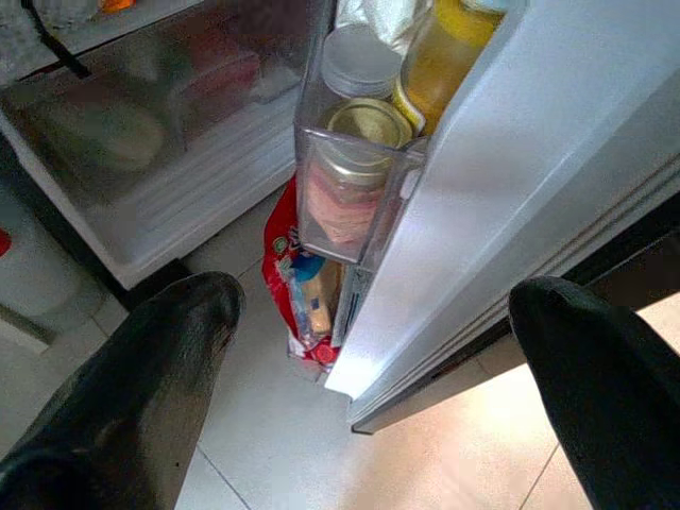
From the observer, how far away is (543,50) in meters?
0.124

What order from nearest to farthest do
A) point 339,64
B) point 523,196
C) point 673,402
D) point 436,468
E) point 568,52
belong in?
point 673,402
point 568,52
point 523,196
point 339,64
point 436,468

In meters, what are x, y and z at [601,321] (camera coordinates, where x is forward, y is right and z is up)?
(0.074, 0.046, -0.012)

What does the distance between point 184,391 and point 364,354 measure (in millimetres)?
365

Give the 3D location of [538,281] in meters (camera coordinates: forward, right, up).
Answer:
(0.095, 0.044, -0.007)

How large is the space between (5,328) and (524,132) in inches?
29.30

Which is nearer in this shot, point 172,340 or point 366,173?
point 172,340

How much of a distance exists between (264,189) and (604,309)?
0.782m

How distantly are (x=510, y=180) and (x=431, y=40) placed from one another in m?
0.081

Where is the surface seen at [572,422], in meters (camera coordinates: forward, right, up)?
(0.081, 0.044, -0.033)

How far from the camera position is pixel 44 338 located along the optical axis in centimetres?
68.2

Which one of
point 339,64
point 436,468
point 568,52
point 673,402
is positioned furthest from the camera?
point 436,468

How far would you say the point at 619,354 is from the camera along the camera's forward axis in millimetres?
69

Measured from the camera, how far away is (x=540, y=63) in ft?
0.416

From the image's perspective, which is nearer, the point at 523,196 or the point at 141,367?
the point at 141,367

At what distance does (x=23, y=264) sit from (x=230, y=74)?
1.341ft

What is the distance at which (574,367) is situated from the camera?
80mm

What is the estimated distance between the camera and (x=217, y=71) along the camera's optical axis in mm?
678

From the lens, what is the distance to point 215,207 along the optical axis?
75.1cm

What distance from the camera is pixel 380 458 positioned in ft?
2.202

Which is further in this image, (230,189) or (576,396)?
(230,189)

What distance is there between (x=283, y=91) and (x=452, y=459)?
0.691 meters

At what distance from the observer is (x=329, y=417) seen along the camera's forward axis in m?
0.689
